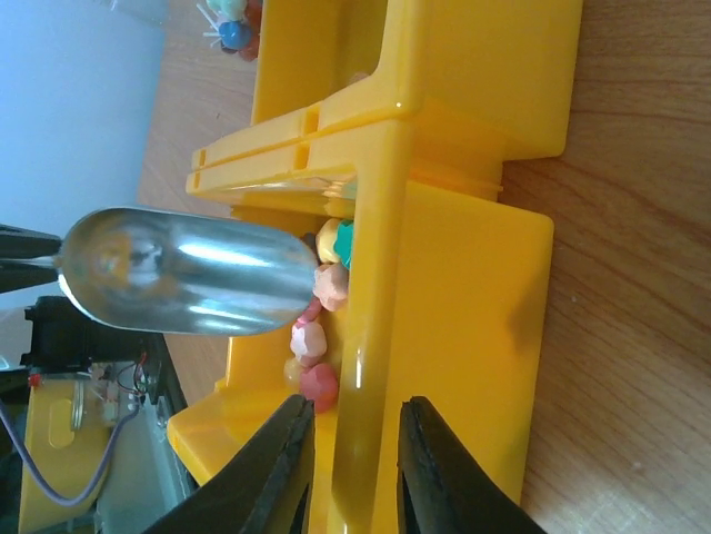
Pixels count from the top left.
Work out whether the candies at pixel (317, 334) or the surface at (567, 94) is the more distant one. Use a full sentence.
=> For the candies at pixel (317, 334) versus the surface at (567, 94), the deeper object is the candies at pixel (317, 334).
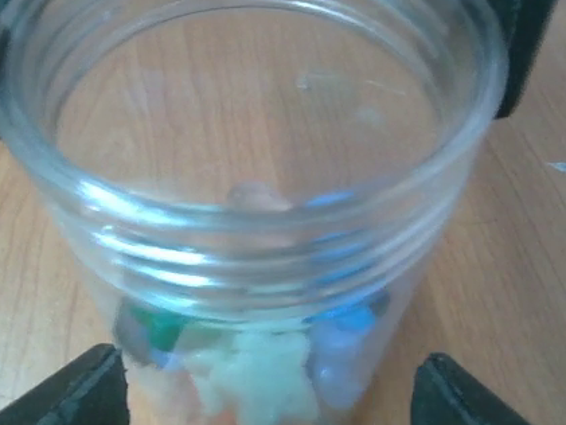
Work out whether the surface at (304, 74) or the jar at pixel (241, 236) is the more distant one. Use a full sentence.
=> For the surface at (304, 74) versus the jar at pixel (241, 236), the deeper object is the surface at (304, 74).
